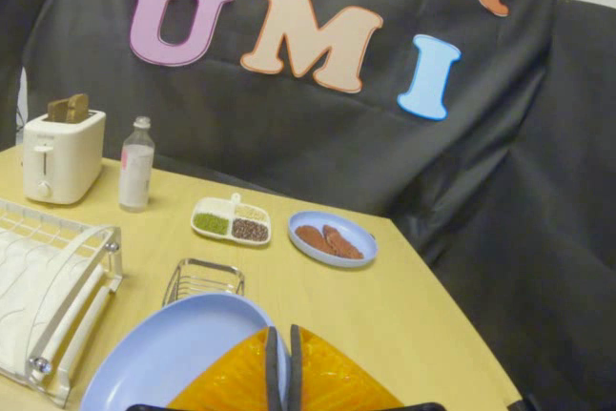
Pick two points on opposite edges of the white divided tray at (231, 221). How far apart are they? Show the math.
Actual span ≈ 16.7 cm
Edges: (193, 208), (271, 226)
Span in pixels = √((271 − 193)² + (226 − 208)²) = 80 px
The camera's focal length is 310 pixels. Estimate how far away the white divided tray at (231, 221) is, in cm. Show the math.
Distance from the camera = focal length × actual span / span in pixels = 310 × 16.7 / 80 = 64.7 cm
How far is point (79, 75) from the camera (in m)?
0.718
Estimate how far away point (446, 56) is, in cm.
76.4
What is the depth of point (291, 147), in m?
0.871
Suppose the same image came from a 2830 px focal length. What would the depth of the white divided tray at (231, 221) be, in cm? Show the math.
Distance from the camera = focal length × actual span / span in pixels = 2830 × 16.7 / 80 = 590.8 cm
